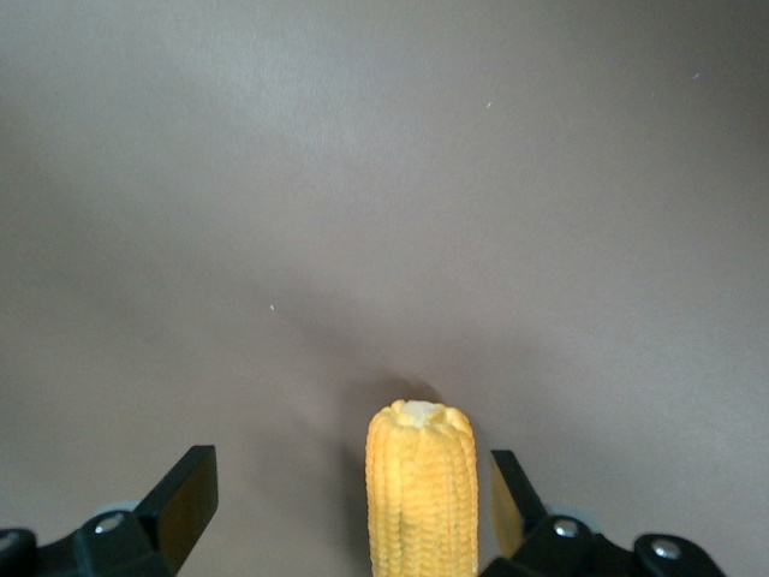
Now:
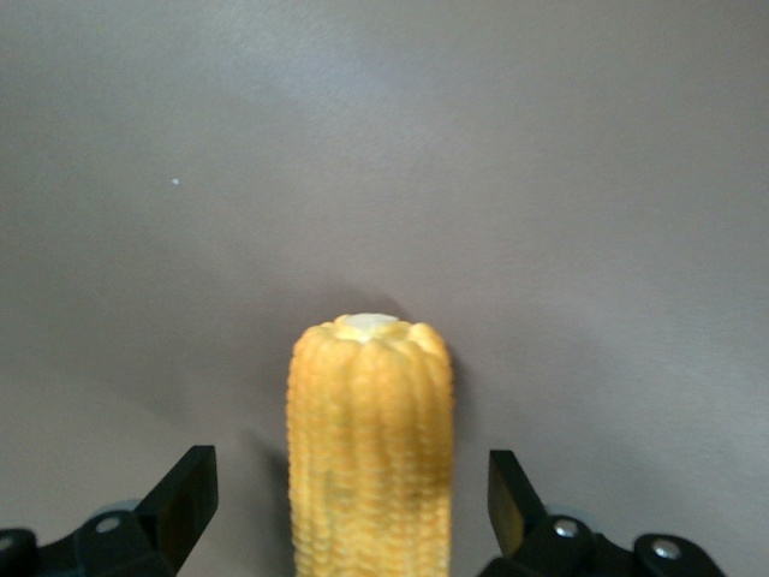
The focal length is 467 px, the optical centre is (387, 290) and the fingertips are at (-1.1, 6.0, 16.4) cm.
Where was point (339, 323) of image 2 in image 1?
[397, 410]
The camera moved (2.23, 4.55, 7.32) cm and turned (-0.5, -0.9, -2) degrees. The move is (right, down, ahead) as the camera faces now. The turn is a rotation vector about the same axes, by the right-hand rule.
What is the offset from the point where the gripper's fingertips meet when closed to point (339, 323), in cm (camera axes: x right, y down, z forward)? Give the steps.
Match in image 1: (397, 410)
Lens distortion: small
With the camera's turn undone = (397, 410) rotated by (0.5, 0.9, 2) degrees = (400, 406)
Parallax in y = 406 - 323 = 83 px
Pixels from centre = 406 - 290 = 116 px
Depth = (focal length * move down - pixels from centre * move ahead) / parallax = (467 * 4.55 - 116 * 7.32) / 83 = (2124.85 - 849.12) / 83 = 1275.73 / 83 = 15.4 cm
Right of the camera = (x - centre x) * depth / focal length = (339 - 387) * 15.4 / 467 = -1.6 cm
Down from the camera = (y - centre y) * depth / focal length = (323 - 290) * 15.4 / 467 = 1.1 cm
From the fingertips = (right, down, depth) - fingertips = (-1.6, 1.1, 15.4) - (-1.1, 6.0, 16.4) = (-0.5, -4.9, -1.0) cm
If I closed now, would that point be between the fingertips? no
